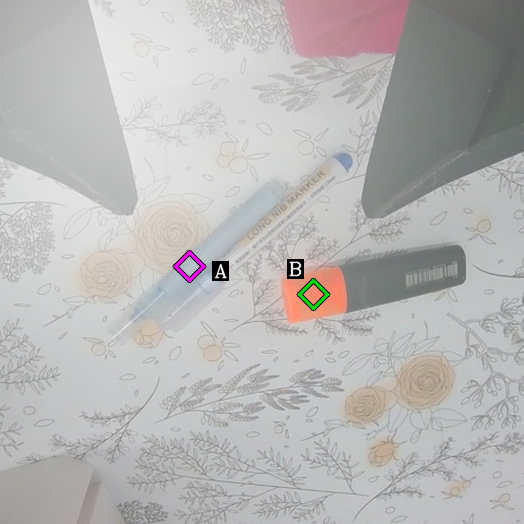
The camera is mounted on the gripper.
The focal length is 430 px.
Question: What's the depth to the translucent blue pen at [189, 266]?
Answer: 223 millimetres

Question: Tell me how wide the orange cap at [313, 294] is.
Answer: 33 millimetres

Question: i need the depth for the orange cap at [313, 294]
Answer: 229 millimetres

